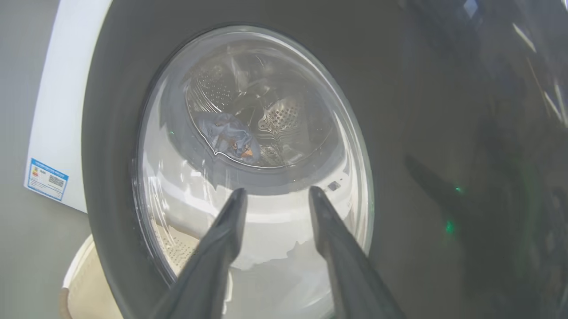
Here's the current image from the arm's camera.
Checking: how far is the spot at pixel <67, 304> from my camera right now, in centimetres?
The depth is 29 centimetres.
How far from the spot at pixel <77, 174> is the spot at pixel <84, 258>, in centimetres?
Around 15 centimetres, point to point.
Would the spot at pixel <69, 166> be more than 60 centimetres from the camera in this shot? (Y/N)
N
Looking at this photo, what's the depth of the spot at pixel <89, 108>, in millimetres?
Maybe 249 millimetres.
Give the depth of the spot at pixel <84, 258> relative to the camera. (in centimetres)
Roughly 34 centimetres from the viewpoint.
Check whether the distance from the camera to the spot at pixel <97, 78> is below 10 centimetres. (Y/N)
N
